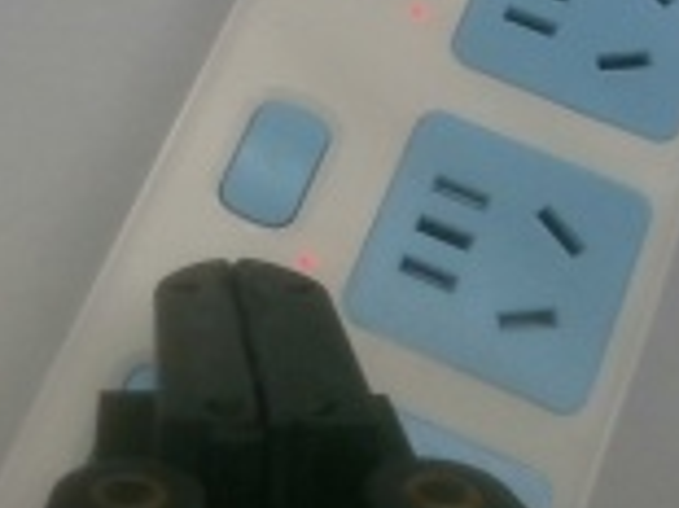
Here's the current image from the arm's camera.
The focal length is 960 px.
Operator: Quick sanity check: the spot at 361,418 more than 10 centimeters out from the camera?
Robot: no
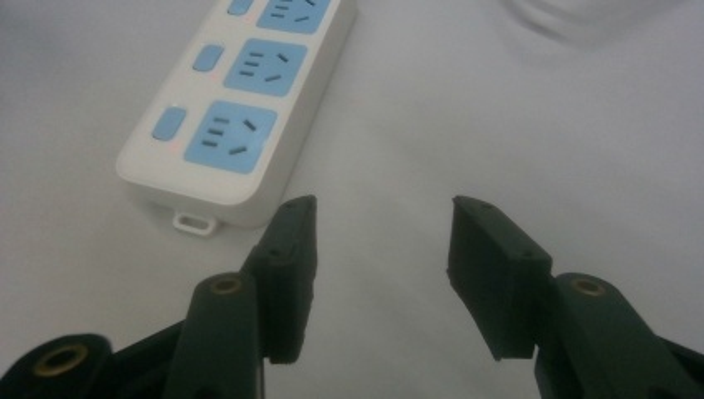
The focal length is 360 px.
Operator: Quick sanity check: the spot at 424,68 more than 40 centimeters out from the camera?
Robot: no
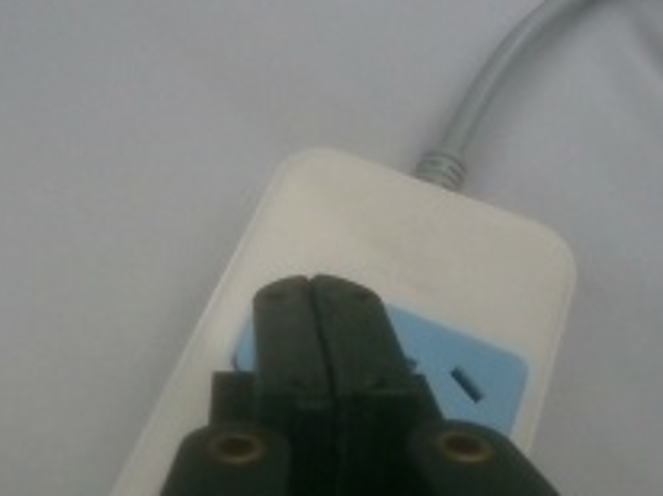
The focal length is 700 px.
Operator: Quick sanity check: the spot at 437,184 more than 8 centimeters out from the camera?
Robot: yes
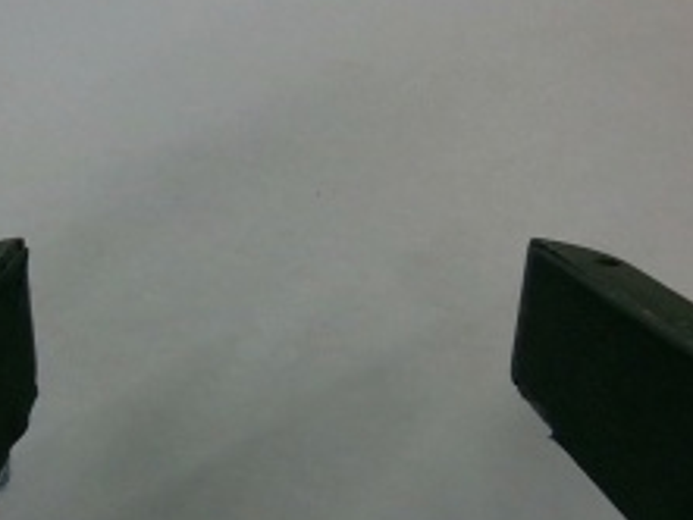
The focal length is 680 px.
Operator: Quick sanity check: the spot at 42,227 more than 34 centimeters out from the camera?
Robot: no
